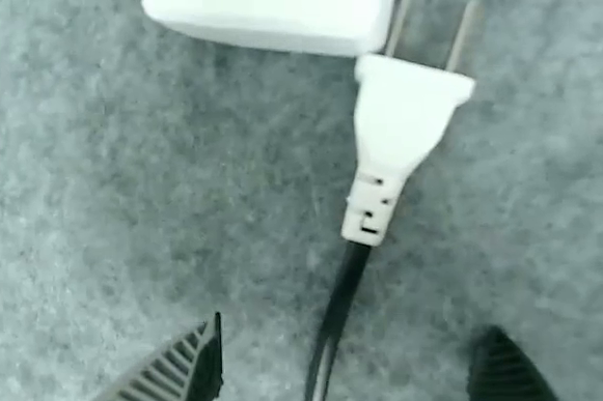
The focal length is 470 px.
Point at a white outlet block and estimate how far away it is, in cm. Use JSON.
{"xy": [271, 21], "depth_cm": 9.2}
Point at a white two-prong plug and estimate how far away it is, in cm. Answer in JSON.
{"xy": [403, 112], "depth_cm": 10.0}
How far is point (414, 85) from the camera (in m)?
0.098
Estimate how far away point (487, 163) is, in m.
0.107
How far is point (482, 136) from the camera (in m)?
0.106
